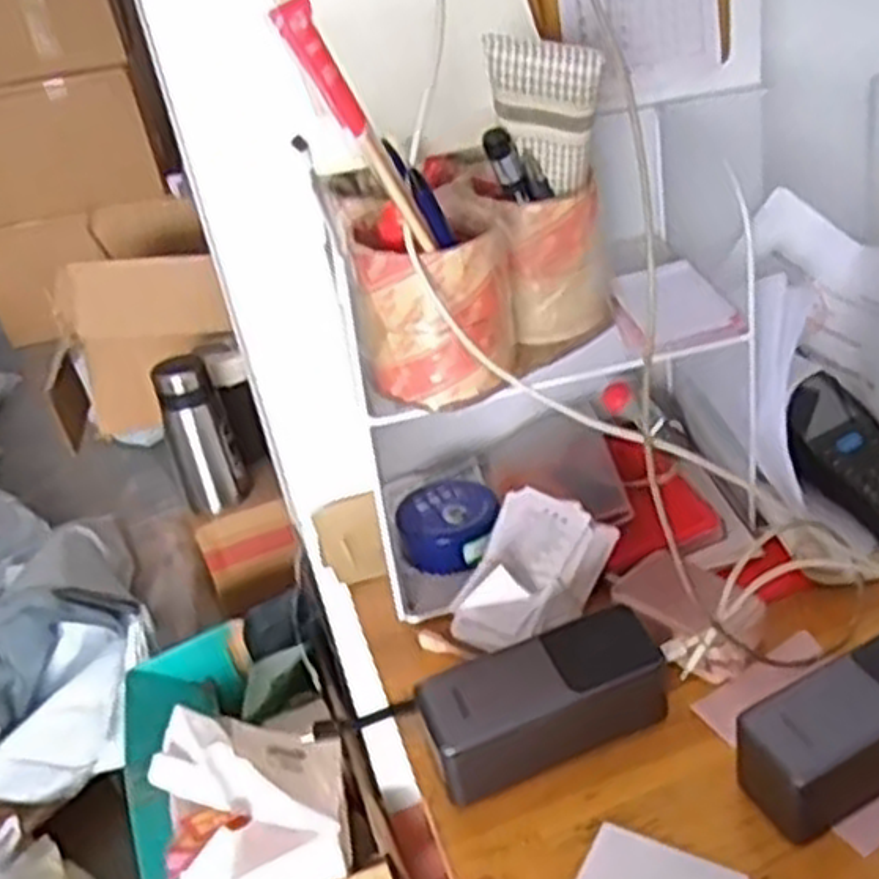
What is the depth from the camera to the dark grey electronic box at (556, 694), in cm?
58.5
